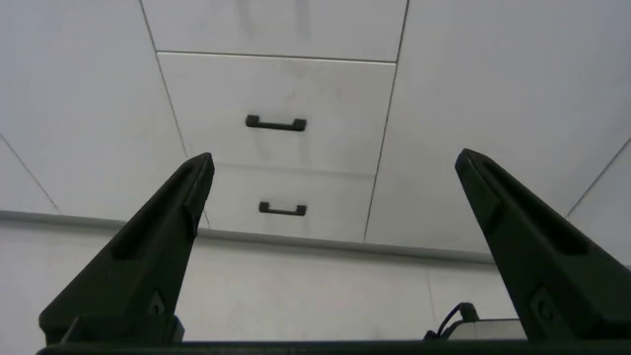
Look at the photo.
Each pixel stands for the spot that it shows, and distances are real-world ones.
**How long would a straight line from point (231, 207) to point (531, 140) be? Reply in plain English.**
Close to 23.2 inches.

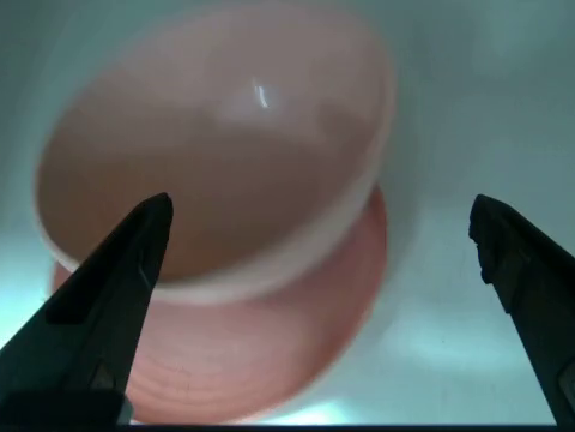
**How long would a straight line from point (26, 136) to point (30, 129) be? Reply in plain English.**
Close to 0.2 inches.

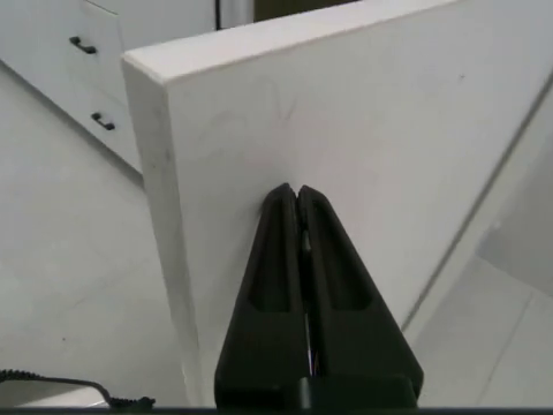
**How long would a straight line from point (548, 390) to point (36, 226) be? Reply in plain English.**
Close to 50.7 inches.

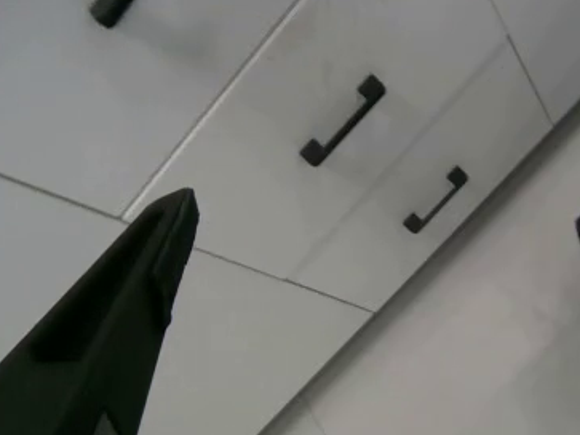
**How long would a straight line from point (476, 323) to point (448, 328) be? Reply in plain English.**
Close to 1.8 inches.

